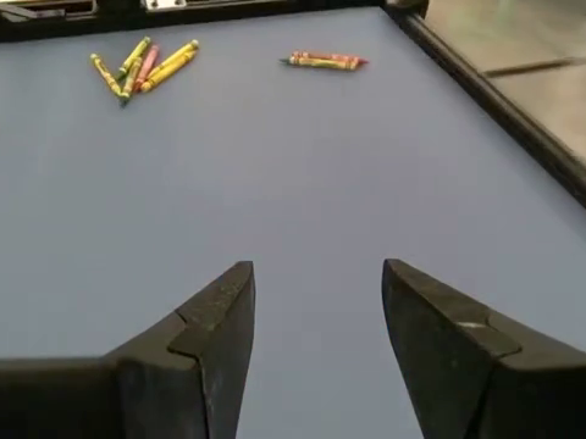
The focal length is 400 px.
How far off is the yellow crayon at (x=101, y=67) from the fingertips in each gripper direction? Use centimetres. A rough figure will do. Return JSON. Count right and down and forward as positive.
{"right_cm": -21, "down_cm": -6, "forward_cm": 38}
